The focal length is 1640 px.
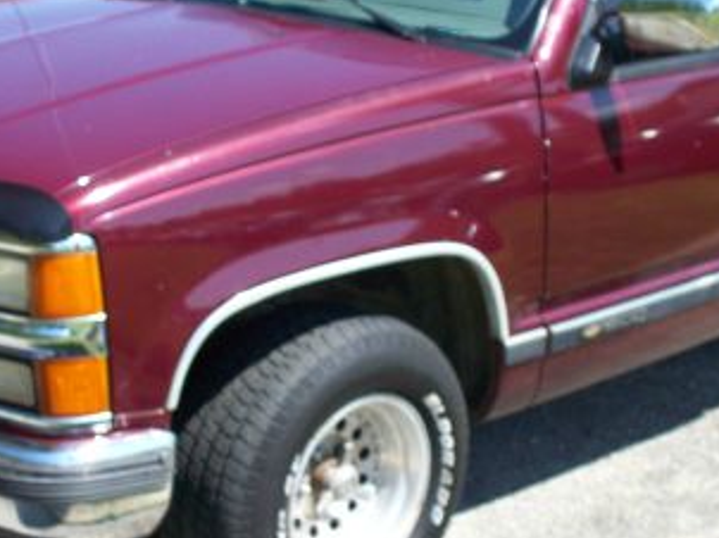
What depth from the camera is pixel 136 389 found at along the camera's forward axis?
10.8 ft

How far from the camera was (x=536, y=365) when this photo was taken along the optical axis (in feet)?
13.6

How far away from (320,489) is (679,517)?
1313 millimetres

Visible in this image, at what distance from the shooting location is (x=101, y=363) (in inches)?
126

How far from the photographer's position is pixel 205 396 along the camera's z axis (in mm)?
3564

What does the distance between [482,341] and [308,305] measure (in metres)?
0.56

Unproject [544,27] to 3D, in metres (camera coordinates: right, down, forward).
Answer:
(0.46, -0.60, 4.08)

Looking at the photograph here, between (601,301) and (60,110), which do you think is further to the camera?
(601,301)

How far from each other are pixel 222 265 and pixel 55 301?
14.7 inches

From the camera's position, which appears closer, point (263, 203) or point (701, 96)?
point (263, 203)

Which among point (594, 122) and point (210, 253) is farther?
point (594, 122)

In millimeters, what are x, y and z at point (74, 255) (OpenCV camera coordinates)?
(-541, -25, 3130)

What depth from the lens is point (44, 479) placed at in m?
3.18

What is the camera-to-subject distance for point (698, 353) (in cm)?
615

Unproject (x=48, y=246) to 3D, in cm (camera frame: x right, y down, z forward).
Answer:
(-59, -4, 311)

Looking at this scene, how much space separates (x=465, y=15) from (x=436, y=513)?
49.5 inches

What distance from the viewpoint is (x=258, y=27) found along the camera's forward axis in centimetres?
417

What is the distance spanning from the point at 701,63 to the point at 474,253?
1049mm

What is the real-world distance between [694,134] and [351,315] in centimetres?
120

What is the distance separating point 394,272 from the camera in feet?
13.1

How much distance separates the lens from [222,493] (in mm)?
3470
